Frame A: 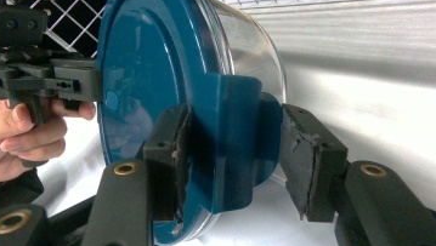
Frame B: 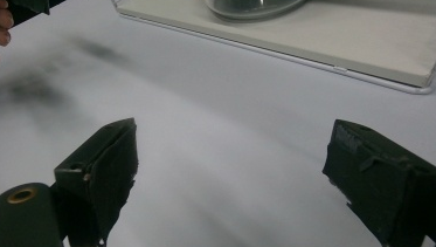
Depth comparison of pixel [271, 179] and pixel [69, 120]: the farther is pixel [69, 120].
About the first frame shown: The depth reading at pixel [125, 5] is 15.7 cm.
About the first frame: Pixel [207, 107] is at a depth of 8.6 cm.
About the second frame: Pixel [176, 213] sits 16.0 cm from the camera.
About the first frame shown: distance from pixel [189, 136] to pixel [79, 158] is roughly 30.3 cm
